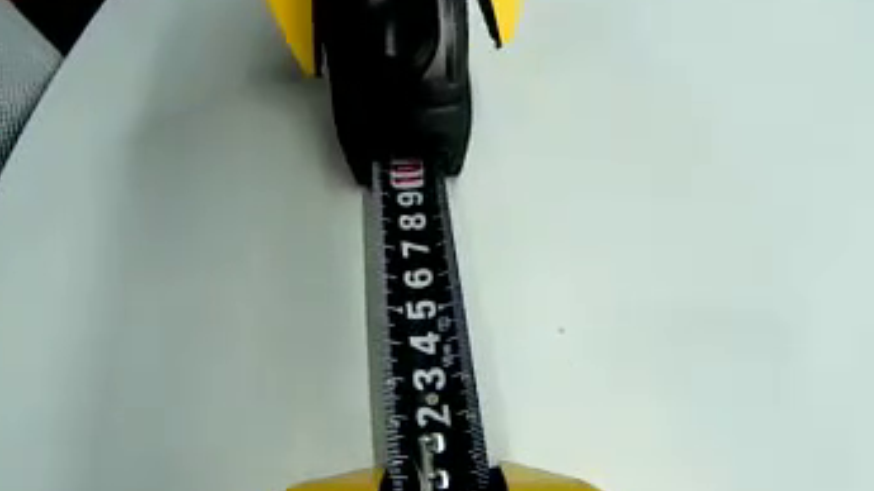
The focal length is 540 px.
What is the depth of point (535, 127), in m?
0.199
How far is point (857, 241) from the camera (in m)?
0.160
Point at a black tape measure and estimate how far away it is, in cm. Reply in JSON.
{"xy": [426, 375], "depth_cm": 13.0}
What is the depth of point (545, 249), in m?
0.166
